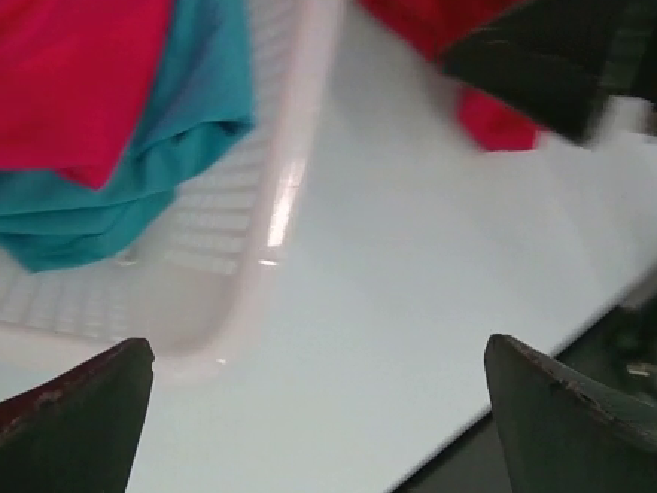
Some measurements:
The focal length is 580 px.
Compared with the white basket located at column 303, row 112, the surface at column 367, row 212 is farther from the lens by 121 millimeters.
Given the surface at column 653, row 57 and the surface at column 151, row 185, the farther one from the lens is the surface at column 151, row 185.
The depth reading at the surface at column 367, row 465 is 387 millimeters.
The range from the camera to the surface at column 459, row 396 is 417 millimeters.
